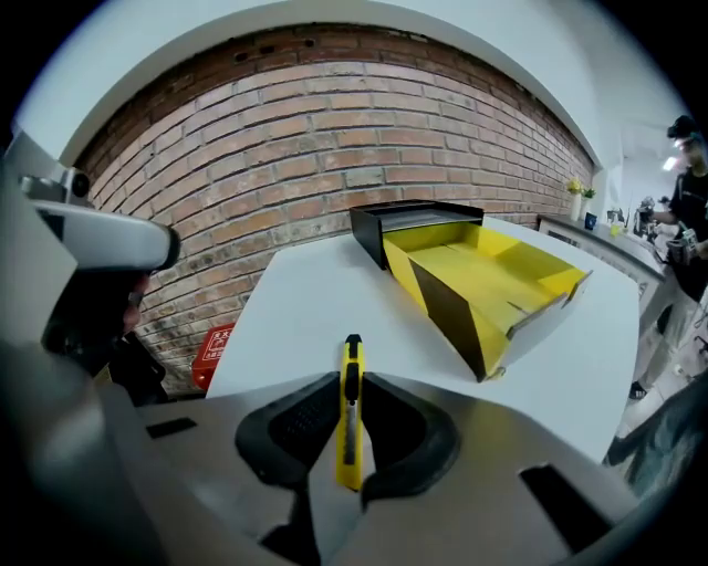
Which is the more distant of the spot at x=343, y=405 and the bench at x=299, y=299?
the bench at x=299, y=299
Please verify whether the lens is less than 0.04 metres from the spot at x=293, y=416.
no
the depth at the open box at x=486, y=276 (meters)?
0.191 metres
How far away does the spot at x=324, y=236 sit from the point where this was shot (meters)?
0.489 metres
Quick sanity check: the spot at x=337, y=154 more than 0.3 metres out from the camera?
yes
